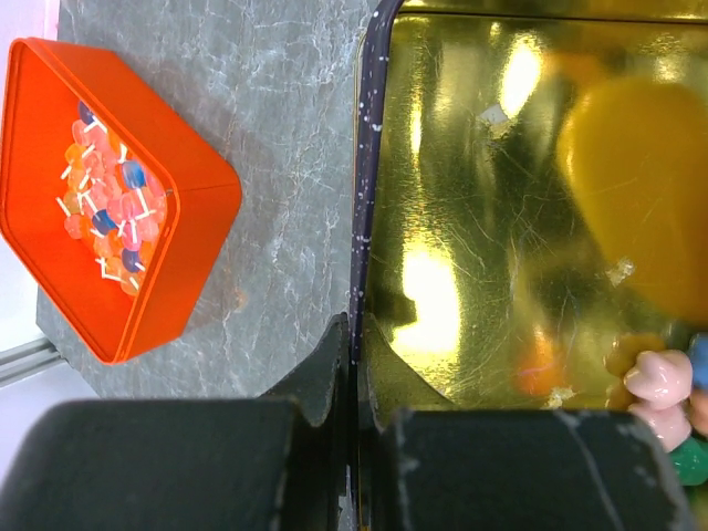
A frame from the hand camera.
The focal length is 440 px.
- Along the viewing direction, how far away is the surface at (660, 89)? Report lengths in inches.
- Depth: 6.2in.
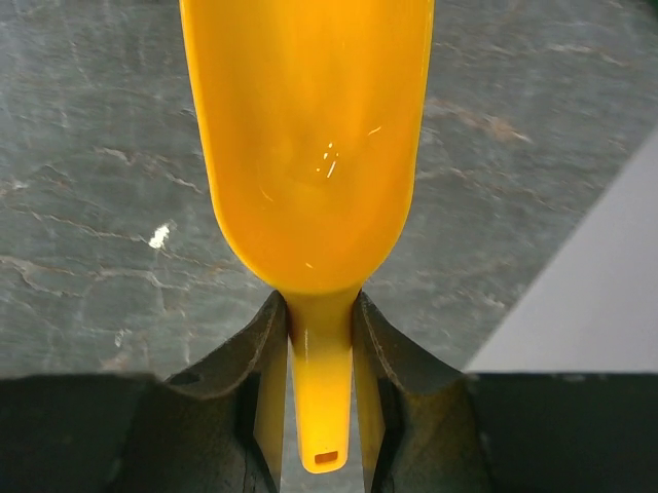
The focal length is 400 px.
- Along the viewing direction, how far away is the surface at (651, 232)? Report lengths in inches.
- Depth: 11.9in.
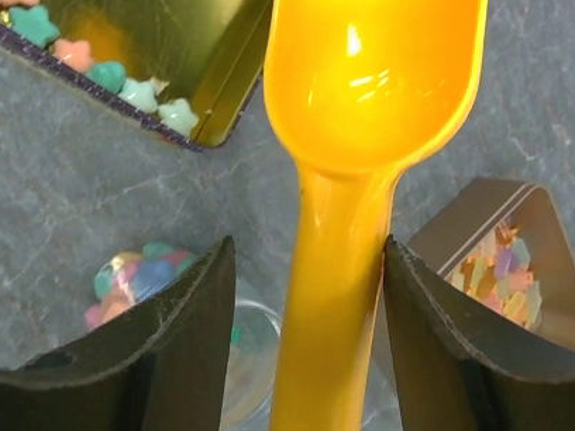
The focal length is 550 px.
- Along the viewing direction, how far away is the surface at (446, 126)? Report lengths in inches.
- Depth: 5.3in.
